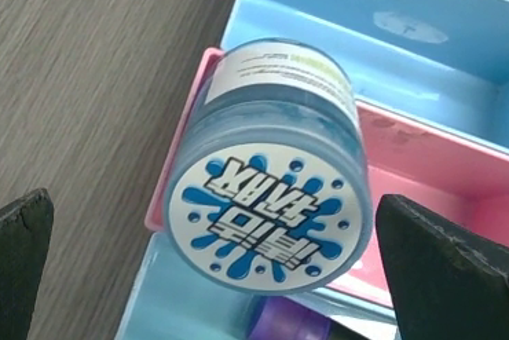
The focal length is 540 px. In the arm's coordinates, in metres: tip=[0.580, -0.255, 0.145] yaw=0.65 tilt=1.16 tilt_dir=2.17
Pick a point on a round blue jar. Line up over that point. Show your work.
Round blue jar: at (267, 208)
Where the gripper would land: (214, 209)
Offset right in the picture ≈ 0.016 m
Offset up in the picture ≈ -0.001 m
Picture right, in the arm's axes = (cos(yaw), sin(yaw)) = (cos(0.65), sin(0.65)) = (0.796, 0.605)
Picture up, in the arm's axes = (-sin(yaw), cos(yaw)) = (-0.605, 0.796)
Move = offset right * picture right + offset up * picture up = 0.016 * (0.796, 0.605) + (-0.001) * (-0.605, 0.796) = (0.013, 0.009) m
Target = tip + move = (0.580, -0.255) + (0.013, 0.009) = (0.593, -0.246) m
Length of the move = sqrt(0.013^2 + 0.009^2) = 0.016 m
Lined up to begin with (within 0.02 m)? 0.016 < 0.02, so yes
